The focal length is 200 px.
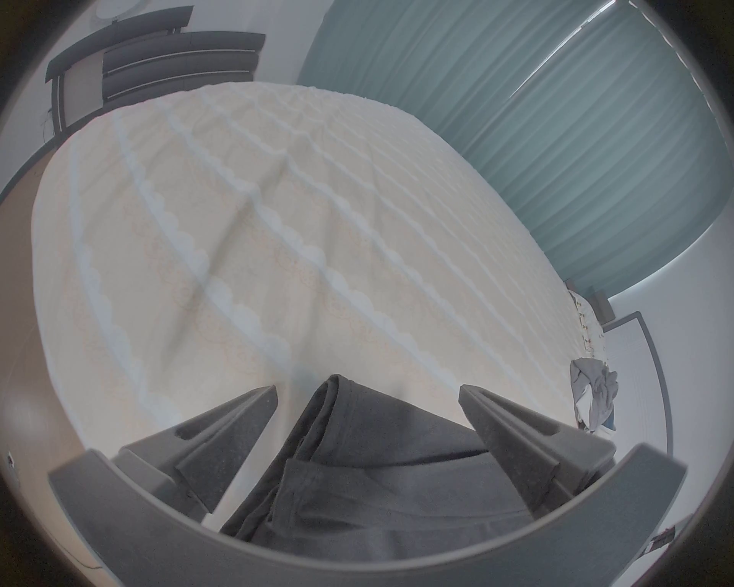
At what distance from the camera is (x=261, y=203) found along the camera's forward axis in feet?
0.535

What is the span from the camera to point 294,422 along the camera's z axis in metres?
0.108

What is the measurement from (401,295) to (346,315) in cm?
6.6

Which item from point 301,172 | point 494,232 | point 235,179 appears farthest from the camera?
point 494,232

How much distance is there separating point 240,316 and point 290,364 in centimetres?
4.7

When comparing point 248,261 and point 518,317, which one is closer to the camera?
point 248,261

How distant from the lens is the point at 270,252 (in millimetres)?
150

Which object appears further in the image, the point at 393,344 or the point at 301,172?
the point at 301,172

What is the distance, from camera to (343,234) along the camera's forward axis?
0.646 ft

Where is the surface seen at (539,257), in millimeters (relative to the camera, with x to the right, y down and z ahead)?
(793, -166, 717)

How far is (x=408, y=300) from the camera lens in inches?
7.90

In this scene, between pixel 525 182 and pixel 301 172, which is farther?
pixel 525 182

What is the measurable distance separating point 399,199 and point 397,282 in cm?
15.6

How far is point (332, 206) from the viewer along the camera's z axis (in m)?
0.206

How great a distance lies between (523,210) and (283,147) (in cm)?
151.2

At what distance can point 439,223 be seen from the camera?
31.0cm

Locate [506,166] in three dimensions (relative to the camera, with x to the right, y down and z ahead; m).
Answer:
(0.907, -0.820, 0.970)

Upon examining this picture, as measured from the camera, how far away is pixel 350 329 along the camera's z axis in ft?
0.513

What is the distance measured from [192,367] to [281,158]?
0.778 feet

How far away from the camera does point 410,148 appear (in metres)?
0.459

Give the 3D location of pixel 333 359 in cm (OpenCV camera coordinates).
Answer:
(-2.3, 4.8, 13.9)

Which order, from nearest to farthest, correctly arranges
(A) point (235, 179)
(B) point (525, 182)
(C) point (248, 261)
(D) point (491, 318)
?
(C) point (248, 261), (A) point (235, 179), (D) point (491, 318), (B) point (525, 182)

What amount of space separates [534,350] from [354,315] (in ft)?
1.232
